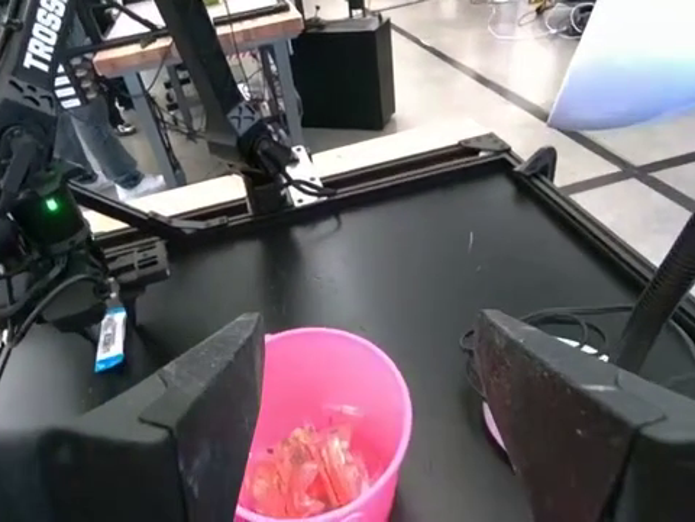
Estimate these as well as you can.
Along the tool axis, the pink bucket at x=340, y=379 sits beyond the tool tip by 0.226m.
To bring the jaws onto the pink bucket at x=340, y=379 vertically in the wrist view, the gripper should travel 0.170m down.
